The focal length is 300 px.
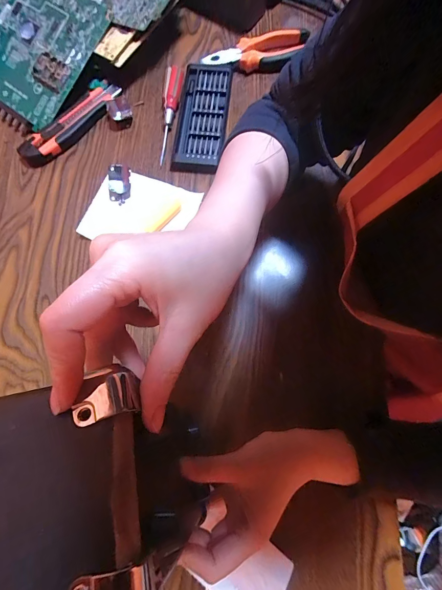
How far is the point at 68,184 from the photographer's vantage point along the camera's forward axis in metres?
0.408

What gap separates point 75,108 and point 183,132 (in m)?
0.156

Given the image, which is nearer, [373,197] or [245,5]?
[373,197]

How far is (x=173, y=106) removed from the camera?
413mm

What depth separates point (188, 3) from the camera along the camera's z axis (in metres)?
0.416

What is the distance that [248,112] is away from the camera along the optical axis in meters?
0.282

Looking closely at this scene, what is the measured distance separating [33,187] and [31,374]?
0.803 feet

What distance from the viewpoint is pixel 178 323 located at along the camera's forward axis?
15.4cm

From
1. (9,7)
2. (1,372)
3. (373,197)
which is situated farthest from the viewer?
(9,7)

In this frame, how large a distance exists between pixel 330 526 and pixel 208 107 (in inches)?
19.84

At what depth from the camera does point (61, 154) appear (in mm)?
414

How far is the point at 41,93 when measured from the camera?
424 millimetres

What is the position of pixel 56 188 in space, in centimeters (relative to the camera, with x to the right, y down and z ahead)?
(-22.1, -14.2, 40.8)

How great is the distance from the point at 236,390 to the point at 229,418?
29 mm

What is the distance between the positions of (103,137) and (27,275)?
21.3 cm

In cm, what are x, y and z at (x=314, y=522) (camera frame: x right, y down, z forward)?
(9.0, 21.9, 29.3)

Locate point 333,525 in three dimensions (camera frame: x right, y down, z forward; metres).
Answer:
(0.108, 0.219, 0.290)

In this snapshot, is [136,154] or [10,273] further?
[136,154]

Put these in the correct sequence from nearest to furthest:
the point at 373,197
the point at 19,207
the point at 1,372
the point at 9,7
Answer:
the point at 373,197 → the point at 1,372 → the point at 19,207 → the point at 9,7

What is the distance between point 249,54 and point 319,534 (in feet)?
1.882

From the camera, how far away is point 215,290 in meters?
0.165

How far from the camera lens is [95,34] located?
41.1 cm

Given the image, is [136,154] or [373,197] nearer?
[373,197]
